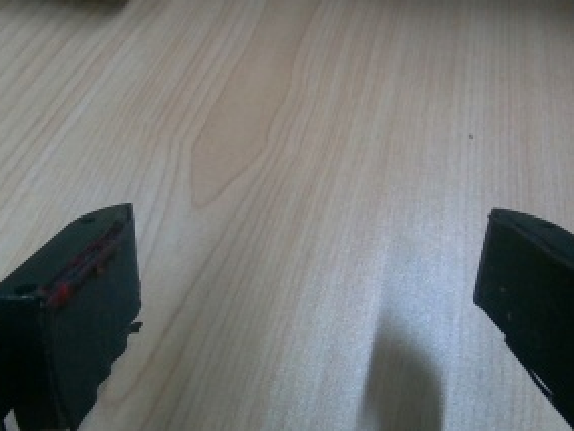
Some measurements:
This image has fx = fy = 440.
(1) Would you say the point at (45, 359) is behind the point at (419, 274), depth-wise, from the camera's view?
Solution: no
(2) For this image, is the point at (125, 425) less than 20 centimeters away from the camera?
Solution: yes
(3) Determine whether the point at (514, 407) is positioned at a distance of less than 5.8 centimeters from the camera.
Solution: no
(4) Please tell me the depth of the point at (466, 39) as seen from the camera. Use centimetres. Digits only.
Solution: 19.2
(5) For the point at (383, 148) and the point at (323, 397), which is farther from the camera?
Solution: point at (383, 148)
